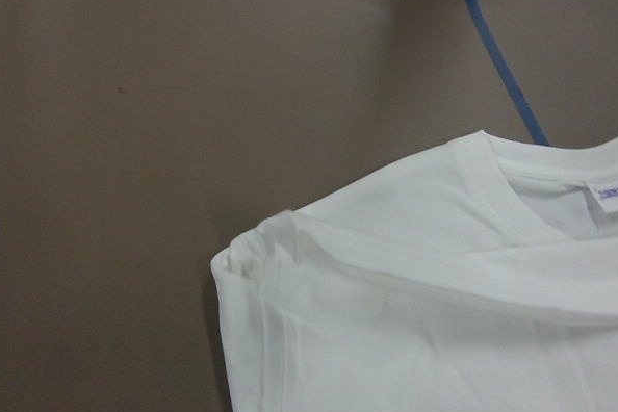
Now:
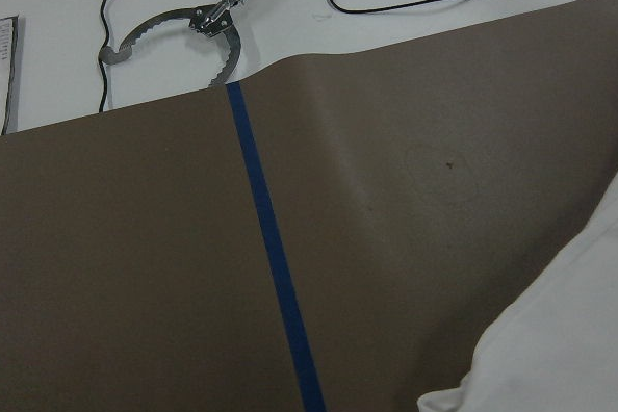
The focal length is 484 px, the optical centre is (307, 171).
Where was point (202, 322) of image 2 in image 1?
out of view
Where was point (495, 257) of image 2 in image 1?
[119, 175]
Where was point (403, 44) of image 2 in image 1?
out of view
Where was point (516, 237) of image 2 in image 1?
[147, 161]
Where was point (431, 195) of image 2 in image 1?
[88, 115]
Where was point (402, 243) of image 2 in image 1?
[39, 155]
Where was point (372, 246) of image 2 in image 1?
[11, 154]
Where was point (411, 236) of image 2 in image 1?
[51, 149]
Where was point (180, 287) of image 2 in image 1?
out of view
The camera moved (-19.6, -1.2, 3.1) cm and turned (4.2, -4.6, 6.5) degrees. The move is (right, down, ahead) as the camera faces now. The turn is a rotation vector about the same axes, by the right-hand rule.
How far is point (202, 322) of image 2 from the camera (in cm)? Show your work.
Same point in image 1: out of view, so can't triangulate
Depth by eye ≈ 26.3 cm
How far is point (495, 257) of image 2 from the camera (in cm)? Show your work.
Same point in image 1: (119, 175)
Lens distortion: small
With the camera's turn undone = (119, 175) rotated by (-4.2, 4.6, -6.5) degrees = (165, 229)
Parallax in x = 165 - 495 = -330 px
Pixels from centre = 165 - 307 = -142 px
Depth = (focal length × move right - pixels from centre × move ahead) / parallax = (484 × (-19.6) - (-142) × 3.1) / (-330) = (-9486.4 - (-440.2)) / (-330) = -9046.2 / (-330) = 27.4 cm
